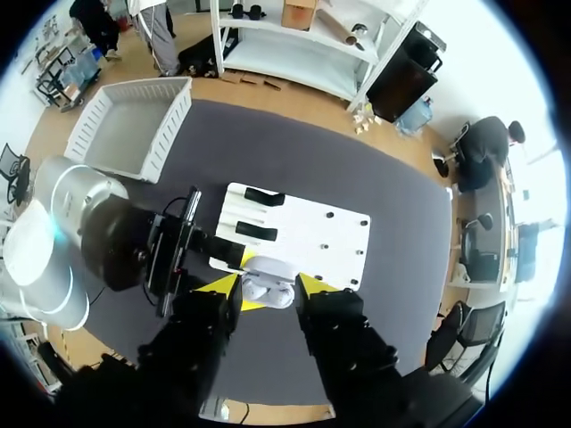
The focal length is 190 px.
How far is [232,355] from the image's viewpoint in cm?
28.2

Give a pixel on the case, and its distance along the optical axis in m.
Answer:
(268, 275), 0.141 m

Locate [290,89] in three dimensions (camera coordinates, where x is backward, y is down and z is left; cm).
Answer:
(-130.5, -95.9, -12.9)

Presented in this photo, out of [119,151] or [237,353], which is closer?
[237,353]

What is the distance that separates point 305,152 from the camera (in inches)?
15.08

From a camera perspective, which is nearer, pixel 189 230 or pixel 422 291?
pixel 189 230

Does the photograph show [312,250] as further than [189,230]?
Yes

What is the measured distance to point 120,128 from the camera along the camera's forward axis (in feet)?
1.12

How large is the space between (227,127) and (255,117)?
2.70 inches

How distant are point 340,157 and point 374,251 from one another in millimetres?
219

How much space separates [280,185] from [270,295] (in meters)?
0.25

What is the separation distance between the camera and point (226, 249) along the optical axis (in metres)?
0.16

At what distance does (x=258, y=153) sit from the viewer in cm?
36.8

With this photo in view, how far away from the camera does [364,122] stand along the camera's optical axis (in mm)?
1317

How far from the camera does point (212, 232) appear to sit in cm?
32.7

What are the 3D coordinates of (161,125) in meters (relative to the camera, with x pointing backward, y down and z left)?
(-0.271, -0.149, 0.201)

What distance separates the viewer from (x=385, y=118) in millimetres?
1349

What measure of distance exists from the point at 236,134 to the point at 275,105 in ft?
3.54
